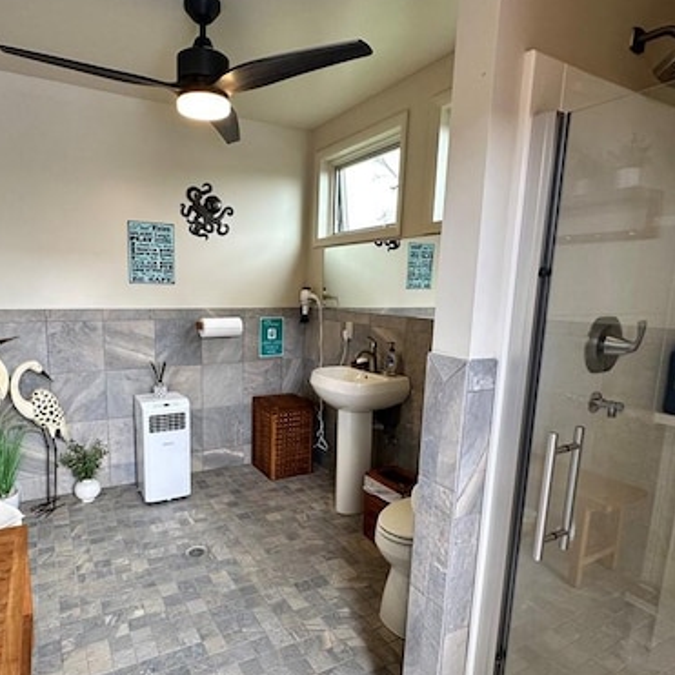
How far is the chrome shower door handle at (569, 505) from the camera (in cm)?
124.6
